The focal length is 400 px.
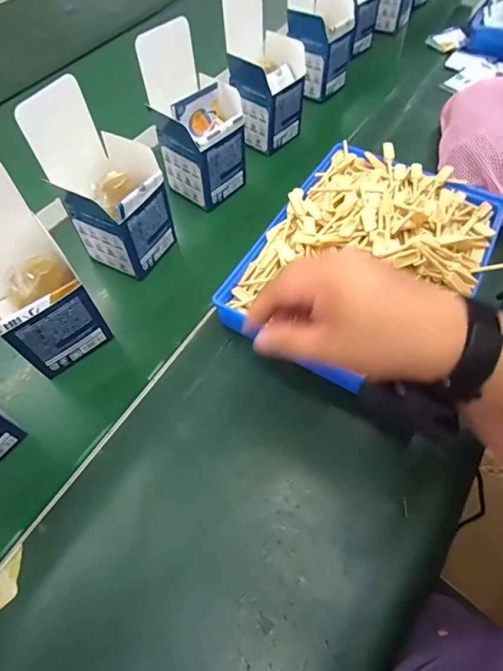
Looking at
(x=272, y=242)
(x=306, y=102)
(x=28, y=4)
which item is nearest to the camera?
(x=272, y=242)

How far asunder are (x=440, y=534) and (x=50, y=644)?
1.080 feet

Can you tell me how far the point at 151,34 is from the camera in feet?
1.421

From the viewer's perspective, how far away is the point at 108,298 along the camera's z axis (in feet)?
1.846

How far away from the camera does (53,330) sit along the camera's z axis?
0.375 meters

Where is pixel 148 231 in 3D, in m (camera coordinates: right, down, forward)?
(-0.118, -0.119, 0.454)

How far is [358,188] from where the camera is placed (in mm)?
459

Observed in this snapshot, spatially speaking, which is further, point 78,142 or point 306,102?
point 306,102

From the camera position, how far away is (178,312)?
622mm

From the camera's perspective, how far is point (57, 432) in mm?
436

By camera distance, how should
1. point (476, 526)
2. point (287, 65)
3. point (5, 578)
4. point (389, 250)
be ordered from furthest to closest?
point (287, 65)
point (476, 526)
point (389, 250)
point (5, 578)

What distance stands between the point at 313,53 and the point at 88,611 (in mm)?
792

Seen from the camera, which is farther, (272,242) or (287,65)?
(287,65)

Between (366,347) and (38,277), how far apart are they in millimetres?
303

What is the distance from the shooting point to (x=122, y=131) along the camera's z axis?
616 mm

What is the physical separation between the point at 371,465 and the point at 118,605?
24.6cm

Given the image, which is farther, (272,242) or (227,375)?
(272,242)

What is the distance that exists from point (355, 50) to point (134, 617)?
969mm

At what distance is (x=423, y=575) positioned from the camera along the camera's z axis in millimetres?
338

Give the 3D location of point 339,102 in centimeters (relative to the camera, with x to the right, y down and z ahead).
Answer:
(15.8, -41.7, 70.7)

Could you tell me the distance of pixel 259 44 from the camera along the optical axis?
57.6 cm

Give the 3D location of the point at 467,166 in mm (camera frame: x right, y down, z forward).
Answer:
(279, -218, 511)

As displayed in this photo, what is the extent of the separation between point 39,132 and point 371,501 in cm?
45.7
